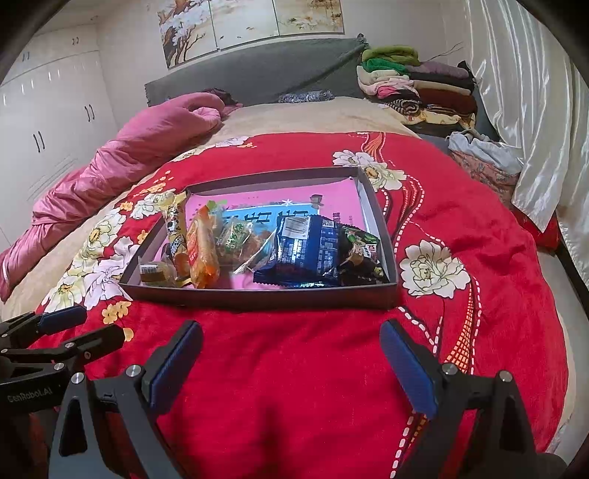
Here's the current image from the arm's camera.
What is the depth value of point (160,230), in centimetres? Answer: 30.0
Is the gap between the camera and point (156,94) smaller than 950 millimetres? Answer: No
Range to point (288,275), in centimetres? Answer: 17.9
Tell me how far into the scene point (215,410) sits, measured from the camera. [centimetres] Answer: 13.2
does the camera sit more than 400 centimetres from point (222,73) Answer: No
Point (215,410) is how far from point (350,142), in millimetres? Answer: 587
